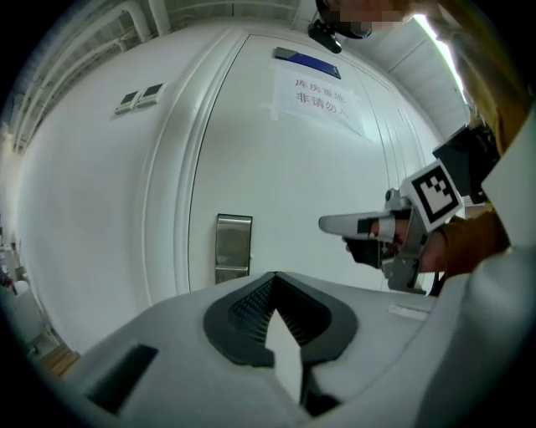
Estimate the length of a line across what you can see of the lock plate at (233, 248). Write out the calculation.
Real span: about 6.5 cm
Edge pixels: (215, 248), (250, 250)
Apparent span = sqrt((250 - 215)^2 + (250 - 248)^2) = 35 px
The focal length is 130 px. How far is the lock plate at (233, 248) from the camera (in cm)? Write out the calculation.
Depth = focal length * real span / apparent span = 130 * 6.5 / 35 = 24.1 cm
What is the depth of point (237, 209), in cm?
23.9
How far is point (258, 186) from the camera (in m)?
0.248
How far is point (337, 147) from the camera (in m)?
0.285
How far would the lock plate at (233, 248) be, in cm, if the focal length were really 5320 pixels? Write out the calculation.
Depth = focal length * real span / apparent span = 5320 * 6.5 / 35 = 988.0 cm
